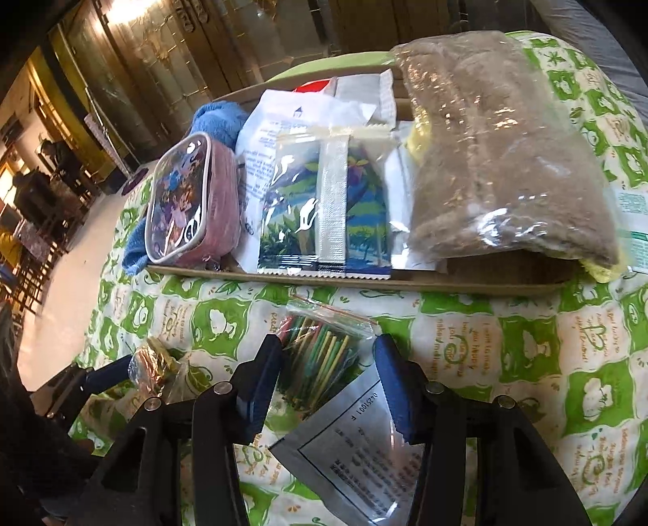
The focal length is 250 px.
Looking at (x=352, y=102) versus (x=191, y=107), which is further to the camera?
(x=191, y=107)

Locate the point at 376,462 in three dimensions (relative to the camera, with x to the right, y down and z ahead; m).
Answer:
(0.022, 0.084, 0.088)

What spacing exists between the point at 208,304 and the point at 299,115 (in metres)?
0.147

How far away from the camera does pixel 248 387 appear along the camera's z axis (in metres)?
0.076

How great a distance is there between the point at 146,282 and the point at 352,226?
0.618 feet

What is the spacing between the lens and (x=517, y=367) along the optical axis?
0.099 meters

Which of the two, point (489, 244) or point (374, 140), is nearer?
point (489, 244)

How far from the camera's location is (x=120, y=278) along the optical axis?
19.5cm

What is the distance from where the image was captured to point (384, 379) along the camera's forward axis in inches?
3.75

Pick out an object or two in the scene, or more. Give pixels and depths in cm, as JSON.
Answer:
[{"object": "box", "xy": [365, 281], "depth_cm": 11.9}, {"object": "silver sachet", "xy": [356, 449], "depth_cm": 9.1}]

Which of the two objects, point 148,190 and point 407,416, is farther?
point 148,190

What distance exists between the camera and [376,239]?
0.116 meters

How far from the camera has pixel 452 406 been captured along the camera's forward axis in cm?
6.4

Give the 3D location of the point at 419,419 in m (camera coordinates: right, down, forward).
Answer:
(0.027, 0.043, 0.062)

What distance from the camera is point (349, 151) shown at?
0.115 meters

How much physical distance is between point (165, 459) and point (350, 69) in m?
0.287

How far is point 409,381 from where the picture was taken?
0.080m

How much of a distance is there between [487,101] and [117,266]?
0.343m
